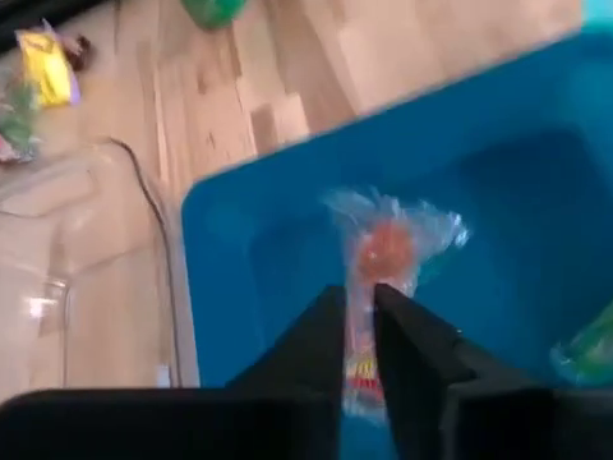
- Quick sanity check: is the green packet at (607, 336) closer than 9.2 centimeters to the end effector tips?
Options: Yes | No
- No
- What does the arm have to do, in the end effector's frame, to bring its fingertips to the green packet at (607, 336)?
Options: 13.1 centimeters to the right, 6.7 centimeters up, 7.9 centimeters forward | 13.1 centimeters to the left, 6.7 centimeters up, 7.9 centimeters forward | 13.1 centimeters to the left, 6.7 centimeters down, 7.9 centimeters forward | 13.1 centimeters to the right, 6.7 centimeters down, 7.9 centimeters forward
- 13.1 centimeters to the right, 6.7 centimeters down, 7.9 centimeters forward
